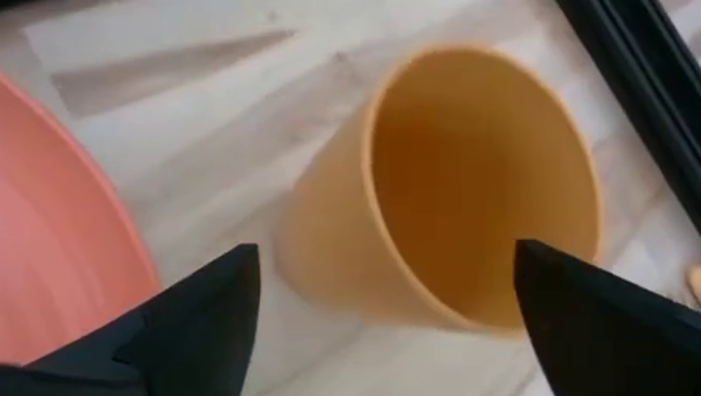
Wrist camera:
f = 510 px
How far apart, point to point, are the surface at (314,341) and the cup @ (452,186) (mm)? roughly 82 millimetres
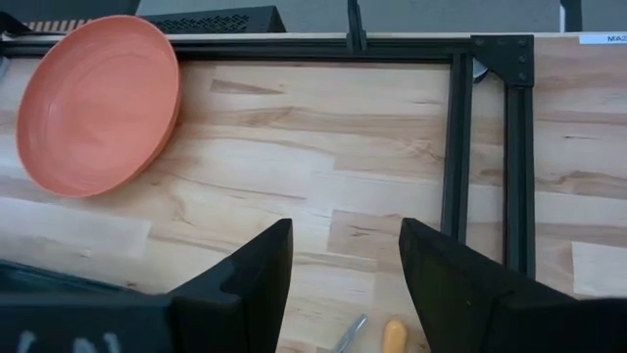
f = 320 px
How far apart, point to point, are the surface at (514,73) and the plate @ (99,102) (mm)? roughly 538 millimetres
